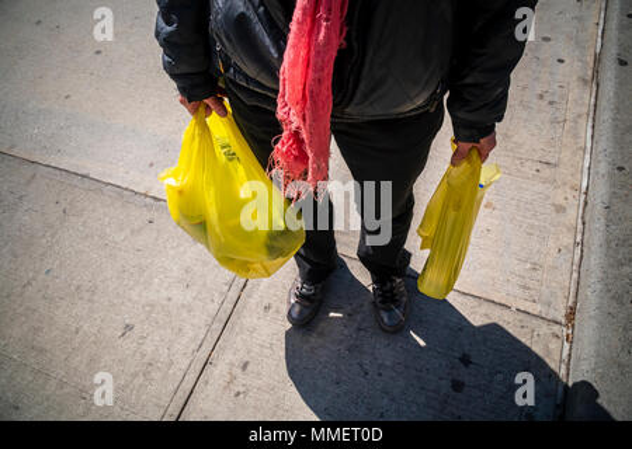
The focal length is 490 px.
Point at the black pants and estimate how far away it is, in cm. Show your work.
Location: (365, 164)
Edge pixels: (228, 89), (407, 229)
Apparent span = √((407 - 228)² + (229 - 89)²) = 227 px
True span ≈ 53.9 cm
Distance from the camera = focal length × true span / apparent span = 490 × 53.9 / 227 = 116.3 cm
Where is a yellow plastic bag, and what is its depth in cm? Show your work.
Location: (231, 199)
Edge pixels: (187, 128), (274, 271)
Apparent span = √((274 - 187)² + (271 - 128)²) = 167 px
True span ≈ 44.2 cm
Distance from the camera = focal length × true span / apparent span = 490 × 44.2 / 167 = 129.7 cm
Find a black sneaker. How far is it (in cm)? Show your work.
Location: (391, 303)
Edge pixels: (389, 277), (392, 333)
Apparent span = √((392 - 389)² + (333 - 277)²) = 56 px
True span ≈ 17.6 cm
Distance from the camera = focal length × true span / apparent span = 490 × 17.6 / 56 = 154.0 cm
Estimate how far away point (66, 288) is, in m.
1.72
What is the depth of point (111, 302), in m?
1.68
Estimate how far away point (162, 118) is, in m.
2.17
